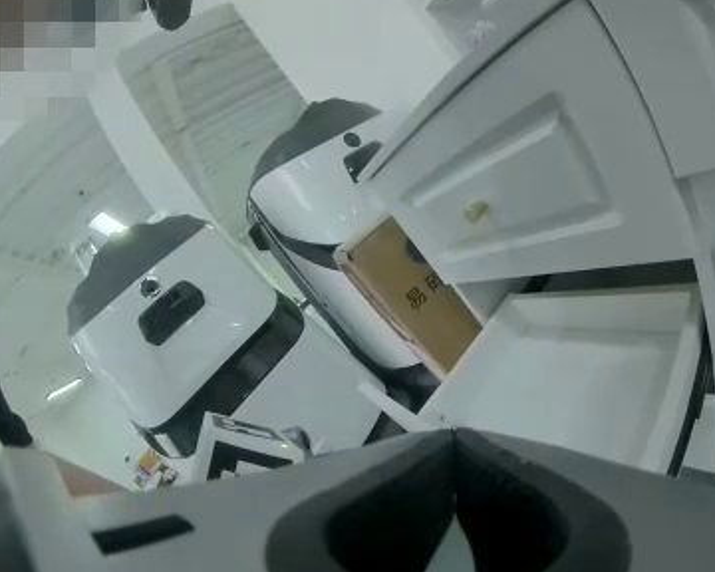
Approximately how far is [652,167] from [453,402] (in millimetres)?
443

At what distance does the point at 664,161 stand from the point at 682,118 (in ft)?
0.114

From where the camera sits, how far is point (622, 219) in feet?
0.581

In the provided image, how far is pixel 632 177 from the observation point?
0.494ft

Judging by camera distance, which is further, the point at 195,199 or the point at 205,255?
the point at 195,199

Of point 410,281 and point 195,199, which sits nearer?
point 410,281

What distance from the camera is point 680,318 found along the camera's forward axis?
0.229 m

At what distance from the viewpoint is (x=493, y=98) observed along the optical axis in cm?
20.9

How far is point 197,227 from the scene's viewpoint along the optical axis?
2.676ft

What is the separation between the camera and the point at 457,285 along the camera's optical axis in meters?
0.498

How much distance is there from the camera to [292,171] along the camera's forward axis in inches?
33.38

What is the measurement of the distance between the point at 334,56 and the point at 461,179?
4.116ft

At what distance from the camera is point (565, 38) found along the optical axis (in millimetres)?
131

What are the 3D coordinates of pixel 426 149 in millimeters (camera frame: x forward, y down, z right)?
(319, -156, 71)

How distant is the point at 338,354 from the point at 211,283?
0.393m

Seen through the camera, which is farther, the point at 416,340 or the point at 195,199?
the point at 195,199

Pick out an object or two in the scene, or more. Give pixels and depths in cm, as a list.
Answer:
- drawer (596, 358): 33.4 cm

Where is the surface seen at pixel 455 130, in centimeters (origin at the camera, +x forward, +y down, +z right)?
(26.5, -15.7, 8.9)
